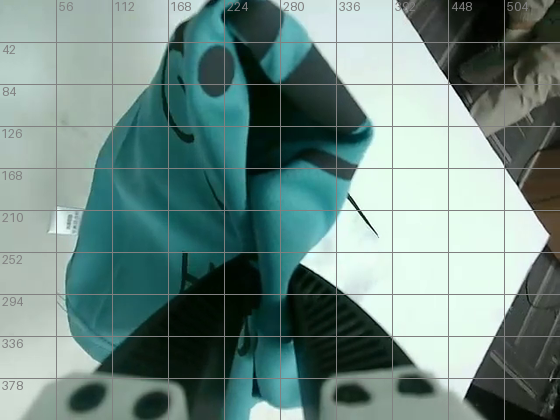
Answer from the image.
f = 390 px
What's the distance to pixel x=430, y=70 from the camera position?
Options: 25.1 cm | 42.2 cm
42.2 cm

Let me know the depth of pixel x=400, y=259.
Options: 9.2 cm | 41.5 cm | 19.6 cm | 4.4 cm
41.5 cm

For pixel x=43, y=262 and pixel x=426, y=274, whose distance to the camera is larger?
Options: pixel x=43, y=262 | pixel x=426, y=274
pixel x=426, y=274

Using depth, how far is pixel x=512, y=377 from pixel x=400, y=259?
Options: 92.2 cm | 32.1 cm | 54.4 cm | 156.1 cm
156.1 cm

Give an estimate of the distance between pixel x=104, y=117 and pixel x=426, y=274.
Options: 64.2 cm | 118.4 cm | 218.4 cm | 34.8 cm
34.8 cm

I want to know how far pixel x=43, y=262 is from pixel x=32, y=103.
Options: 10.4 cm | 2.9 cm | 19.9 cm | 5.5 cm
10.4 cm

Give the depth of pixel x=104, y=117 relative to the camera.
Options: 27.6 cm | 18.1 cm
27.6 cm

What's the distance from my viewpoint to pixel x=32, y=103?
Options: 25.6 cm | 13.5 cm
25.6 cm

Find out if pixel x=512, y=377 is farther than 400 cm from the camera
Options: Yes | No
No

